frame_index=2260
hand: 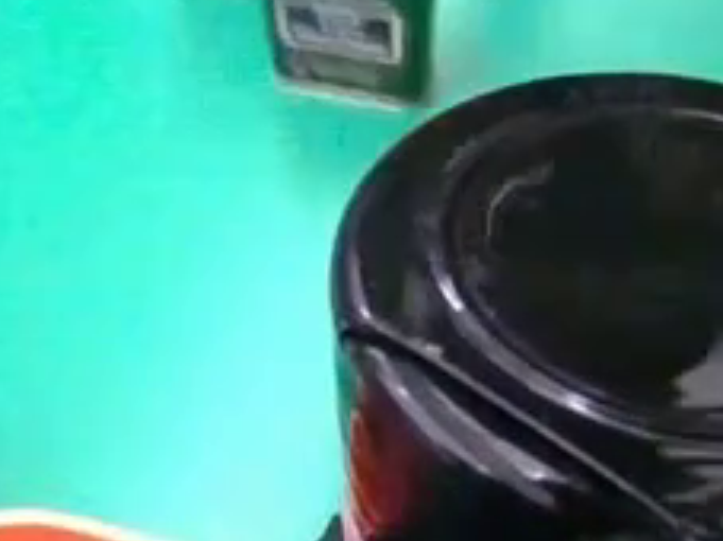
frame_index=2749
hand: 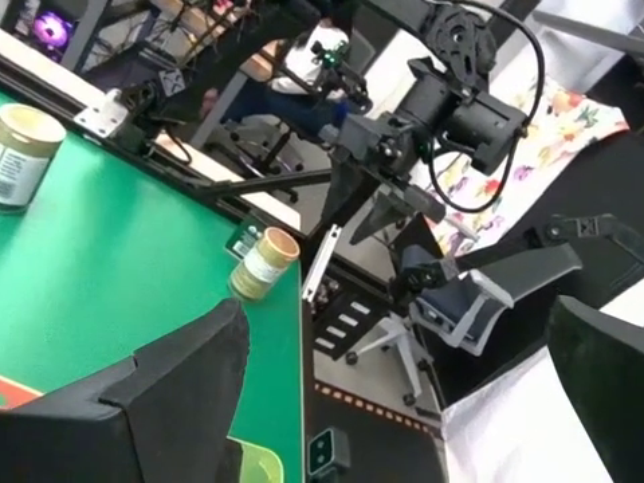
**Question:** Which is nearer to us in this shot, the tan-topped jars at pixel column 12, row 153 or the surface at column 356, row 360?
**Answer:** tan-topped jars at pixel column 12, row 153

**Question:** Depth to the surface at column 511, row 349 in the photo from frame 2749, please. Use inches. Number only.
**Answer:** 89.0

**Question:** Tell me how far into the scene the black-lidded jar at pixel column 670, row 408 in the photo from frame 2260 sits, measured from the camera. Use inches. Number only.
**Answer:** 2.3

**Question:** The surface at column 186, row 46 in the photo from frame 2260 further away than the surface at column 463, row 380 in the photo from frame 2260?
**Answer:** yes

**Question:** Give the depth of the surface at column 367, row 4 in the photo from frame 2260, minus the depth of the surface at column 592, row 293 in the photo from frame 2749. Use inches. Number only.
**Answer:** -65.5

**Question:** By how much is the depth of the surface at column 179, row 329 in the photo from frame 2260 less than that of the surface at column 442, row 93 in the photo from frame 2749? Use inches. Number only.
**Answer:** 3.8

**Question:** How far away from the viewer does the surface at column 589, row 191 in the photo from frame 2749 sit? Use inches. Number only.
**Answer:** 96.5

